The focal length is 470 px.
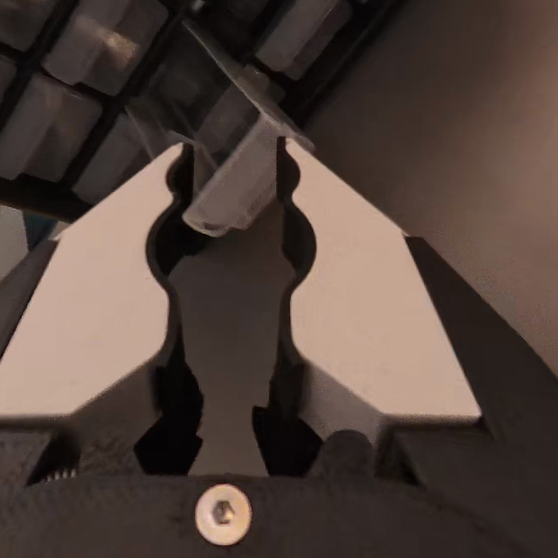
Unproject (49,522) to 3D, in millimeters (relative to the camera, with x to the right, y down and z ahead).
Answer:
(-25, 25, 54)

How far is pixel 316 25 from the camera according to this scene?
23.2 centimetres

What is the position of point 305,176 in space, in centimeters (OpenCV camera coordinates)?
(0.6, -2.6, 11.3)

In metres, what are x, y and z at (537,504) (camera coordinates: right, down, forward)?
(0.029, 0.024, 0.063)

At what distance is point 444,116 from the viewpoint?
0.754 ft

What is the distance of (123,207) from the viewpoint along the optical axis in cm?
9.9

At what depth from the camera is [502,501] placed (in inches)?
2.49

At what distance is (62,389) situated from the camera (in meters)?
0.069

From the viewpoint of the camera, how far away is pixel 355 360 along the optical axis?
2.98 inches

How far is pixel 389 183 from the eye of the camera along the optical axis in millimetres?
244

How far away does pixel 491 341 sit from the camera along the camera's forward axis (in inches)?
3.13

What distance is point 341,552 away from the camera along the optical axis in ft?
0.179
